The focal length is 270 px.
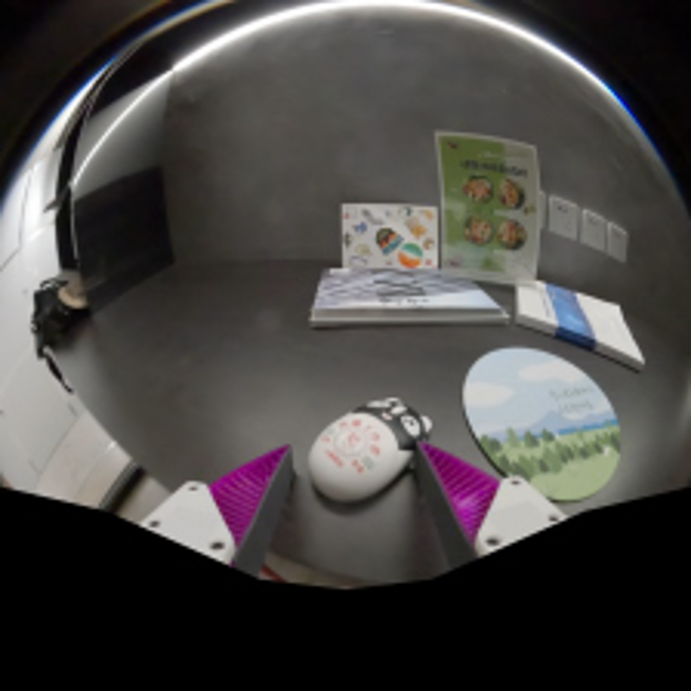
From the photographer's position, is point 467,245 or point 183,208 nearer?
point 467,245

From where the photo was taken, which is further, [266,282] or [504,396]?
[266,282]

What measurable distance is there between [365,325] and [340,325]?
1.36 inches

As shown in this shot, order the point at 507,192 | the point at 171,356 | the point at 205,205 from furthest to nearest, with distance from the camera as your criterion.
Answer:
the point at 205,205 → the point at 507,192 → the point at 171,356

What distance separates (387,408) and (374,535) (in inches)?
3.58

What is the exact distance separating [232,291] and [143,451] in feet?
1.331

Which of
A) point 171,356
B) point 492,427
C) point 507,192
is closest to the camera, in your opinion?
point 492,427

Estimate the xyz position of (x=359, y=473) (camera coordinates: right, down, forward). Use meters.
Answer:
(0.008, 0.077, 0.149)

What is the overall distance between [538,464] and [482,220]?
0.450 m

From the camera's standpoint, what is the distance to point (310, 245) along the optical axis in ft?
2.153

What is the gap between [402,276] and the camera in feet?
1.676

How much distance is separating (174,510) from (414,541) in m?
0.142

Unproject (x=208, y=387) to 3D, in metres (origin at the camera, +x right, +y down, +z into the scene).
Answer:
(-0.156, 0.048, 0.275)

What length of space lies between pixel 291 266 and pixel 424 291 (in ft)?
1.138

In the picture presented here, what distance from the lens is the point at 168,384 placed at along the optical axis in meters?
0.277

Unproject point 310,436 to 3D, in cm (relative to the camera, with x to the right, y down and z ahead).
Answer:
(-3.0, 7.8, 21.9)

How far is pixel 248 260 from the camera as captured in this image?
2.416 feet

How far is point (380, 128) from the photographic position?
1.480 ft

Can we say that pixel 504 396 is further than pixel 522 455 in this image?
Yes

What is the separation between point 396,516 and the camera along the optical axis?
153 mm

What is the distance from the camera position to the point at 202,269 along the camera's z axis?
2.375ft

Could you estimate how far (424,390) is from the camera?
26.1cm

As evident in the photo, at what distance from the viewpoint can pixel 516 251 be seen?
440mm
